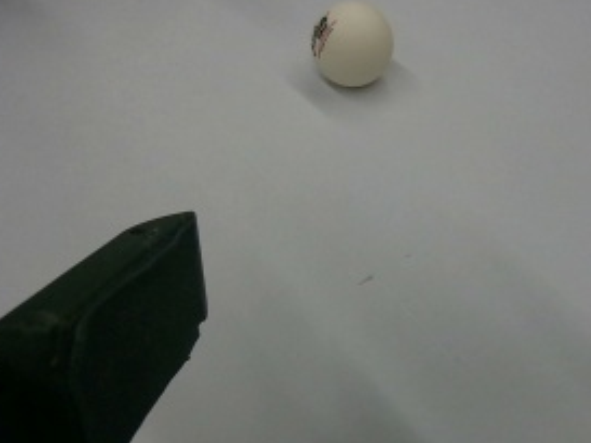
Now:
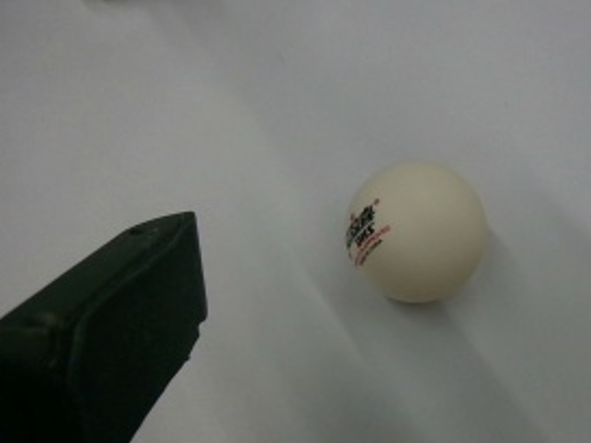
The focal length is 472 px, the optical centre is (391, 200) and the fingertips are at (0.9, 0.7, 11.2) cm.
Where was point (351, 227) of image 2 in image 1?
[315, 31]
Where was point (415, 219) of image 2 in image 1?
[353, 26]
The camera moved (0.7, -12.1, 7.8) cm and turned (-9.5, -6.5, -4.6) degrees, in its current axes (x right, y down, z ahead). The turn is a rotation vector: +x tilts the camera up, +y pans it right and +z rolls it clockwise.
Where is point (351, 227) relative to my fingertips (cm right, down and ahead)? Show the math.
In image 1: (315, 31)
Lens distortion: small
Without the rotation = (315, 31) rotated by (9.5, 6.5, 4.6) degrees = (383, -65)
Parallax in y = -65 - 227 = -292 px
Pixels from centre = -65 - 200 = -265 px
Depth = (focal length · move down - pixels from centre · move ahead) / parallax = (472 · (-12.1) - (-265) · 7.8) / (-292) = (-5711.2 - (-2067)) / (-292) = -3644.2 / (-292) = 12.5 cm
Right of the camera = (x - centre x) · depth / focal length = (351 - 391) · 12.5 / 472 = -1.1 cm
Down from the camera = (y - centre y) · depth / focal length = (227 - 200) · 12.5 / 472 = 0.7 cm
From the fingertips = (right, down, depth) - fingertips = (-1.1, 0.7, 12.5) - (0.9, 0.7, 11.2) = (-2.0, 0.0, 1.3) cm
If I closed now, would that point be between the fingertips? maybe
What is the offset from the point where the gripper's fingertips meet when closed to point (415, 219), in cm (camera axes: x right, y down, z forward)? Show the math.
In image 1: (353, 26)
Lens distortion: small
Without the rotation = (353, 26) rotated by (9.5, 6.5, 4.6) degrees = (424, -70)
Parallax in y = -70 - 219 = -289 px
Pixels from centre = -70 - 200 = -270 px
Depth = (focal length · move down - pixels from centre · move ahead) / parallax = (472 · (-12.1) - (-270) · 7.8) / (-289) = (-5711.2 - (-2106)) / (-289) = -3605.2 / (-289) = 12.5 cm
Right of the camera = (x - centre x) · depth / focal length = (415 - 391) · 12.5 / 472 = 0.6 cm
Down from the camera = (y - centre y) · depth / focal length = (219 - 200) · 12.5 / 472 = 0.5 cm
From the fingertips = (right, down, depth) - fingertips = (0.6, 0.5, 12.5) - (0.9, 0.7, 11.2) = (-0.3, -0.2, 1.3) cm
If I closed now, would that point be between the fingertips? maybe
